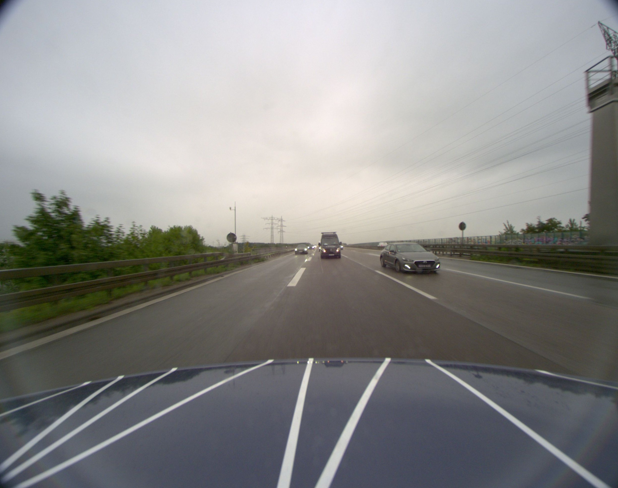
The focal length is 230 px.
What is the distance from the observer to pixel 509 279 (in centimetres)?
886

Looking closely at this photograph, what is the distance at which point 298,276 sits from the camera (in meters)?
11.1

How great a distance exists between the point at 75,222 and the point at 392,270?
1537 centimetres

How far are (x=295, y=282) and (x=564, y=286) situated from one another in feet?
30.2

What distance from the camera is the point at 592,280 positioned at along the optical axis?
835 centimetres

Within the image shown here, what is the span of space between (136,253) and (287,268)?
27.9 ft

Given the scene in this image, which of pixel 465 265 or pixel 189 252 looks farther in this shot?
pixel 189 252

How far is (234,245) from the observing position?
19.8 meters

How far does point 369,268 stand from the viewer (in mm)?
13529

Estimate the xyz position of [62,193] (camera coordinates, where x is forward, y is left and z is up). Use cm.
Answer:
(991, 1054, 216)

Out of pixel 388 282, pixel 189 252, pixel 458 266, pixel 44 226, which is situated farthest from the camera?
pixel 189 252

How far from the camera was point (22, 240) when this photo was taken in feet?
30.7

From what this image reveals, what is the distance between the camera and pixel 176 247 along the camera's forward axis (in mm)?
14206

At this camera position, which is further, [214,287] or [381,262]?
[381,262]

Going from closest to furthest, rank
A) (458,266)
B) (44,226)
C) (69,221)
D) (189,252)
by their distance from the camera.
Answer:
(44,226) → (69,221) → (458,266) → (189,252)

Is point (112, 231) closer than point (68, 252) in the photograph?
No

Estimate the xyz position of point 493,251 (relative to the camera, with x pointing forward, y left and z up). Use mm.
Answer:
(15530, -12778, -548)

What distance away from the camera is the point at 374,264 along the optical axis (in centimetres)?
1566

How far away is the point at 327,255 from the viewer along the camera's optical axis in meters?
24.1

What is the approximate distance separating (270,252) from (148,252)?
14.0 meters

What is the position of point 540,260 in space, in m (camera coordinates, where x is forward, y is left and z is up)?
(11.09, -11.46, -0.83)

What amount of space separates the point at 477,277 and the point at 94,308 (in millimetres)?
13017

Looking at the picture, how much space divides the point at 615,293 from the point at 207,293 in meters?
12.2
